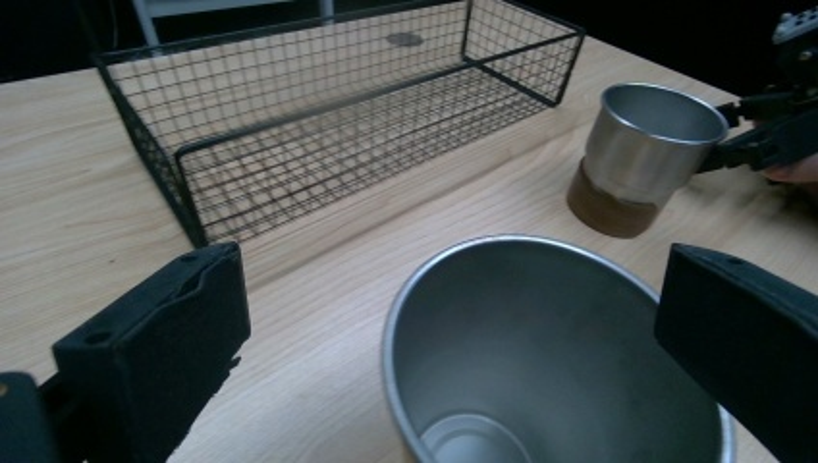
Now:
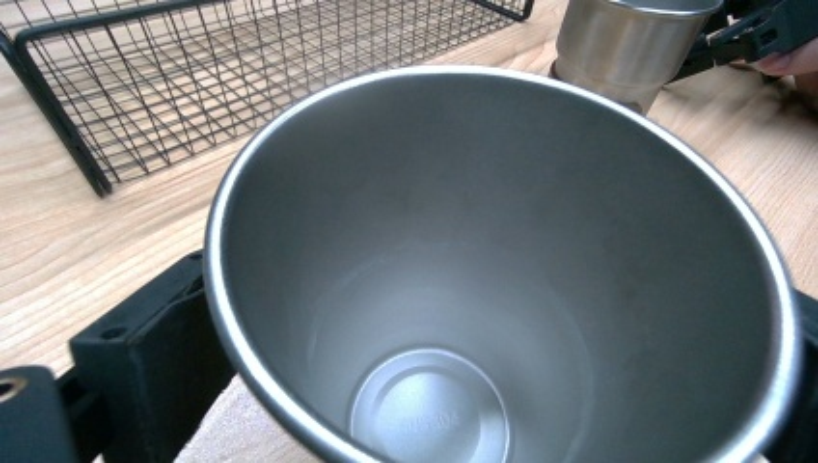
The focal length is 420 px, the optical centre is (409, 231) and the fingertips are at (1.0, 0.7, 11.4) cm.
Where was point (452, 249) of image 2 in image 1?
[504, 346]
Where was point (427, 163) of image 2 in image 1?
[494, 291]
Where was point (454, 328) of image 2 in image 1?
[498, 403]
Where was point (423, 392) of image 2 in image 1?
[469, 451]
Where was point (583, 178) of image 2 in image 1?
[605, 315]
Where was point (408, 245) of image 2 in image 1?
[471, 341]
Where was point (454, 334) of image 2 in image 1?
[498, 407]
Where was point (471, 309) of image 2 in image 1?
[514, 390]
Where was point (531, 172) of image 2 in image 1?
[568, 304]
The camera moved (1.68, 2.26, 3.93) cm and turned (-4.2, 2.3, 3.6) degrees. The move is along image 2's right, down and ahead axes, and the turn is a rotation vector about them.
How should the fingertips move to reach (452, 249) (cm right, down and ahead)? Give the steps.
In image 1: (504, 346)
Lens distortion: small
Without the rotation = (504, 346) rotated by (4.2, -2.3, -3.6) degrees = (491, 307)
Parallax in y = 307 - 249 = 58 px
Pixels from centre = 307 - 231 = 76 px
Depth = (focal length * move down - pixels from centre * move ahead) / parallax = (420 * 2.26 - 76 * 3.93) / 58 = (949.2 - 298.68) / 58 = 650.52 / 58 = 11.2 cm
Right of the camera = (x - centre x) * depth / focal length = (452 - 409) * 11.2 / 420 = 1.1 cm
Down from the camera = (y - centre y) * depth / focal length = (249 - 231) * 11.2 / 420 = 0.5 cm
Offset = (right, down, depth) - fingertips = (1.1, 0.5, 11.2) - (1.0, 0.7, 11.4) = (0.1, -0.2, -0.2) cm
Between the fingers? yes
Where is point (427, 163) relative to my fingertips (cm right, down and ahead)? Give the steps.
In image 1: (494, 291)
Lens distortion: small
Without the rotation = (494, 291) rotated by (4.2, -2.3, -3.6) degrees = (479, 255)
Parallax in y = 255 - 163 = 92 px
Pixels from centre = 255 - 231 = 24 px
Depth = (focal length * move down - pixels from centre * move ahead) / parallax = (420 * 2.26 - 24 * 3.93) / 92 = (949.2 - 94.32) / 92 = 854.88 / 92 = 9.3 cm
Right of the camera = (x - centre x) * depth / focal length = (427 - 409) * 9.3 / 420 = 0.4 cm
Down from the camera = (y - centre y) * depth / focal length = (163 - 231) * 9.3 / 420 = -1.5 cm
Offset = (right, down, depth) - fingertips = (0.4, -1.5, 9.3) - (1.0, 0.7, 11.4) = (-0.6, -2.2, -2.1) cm
Between the fingers? no
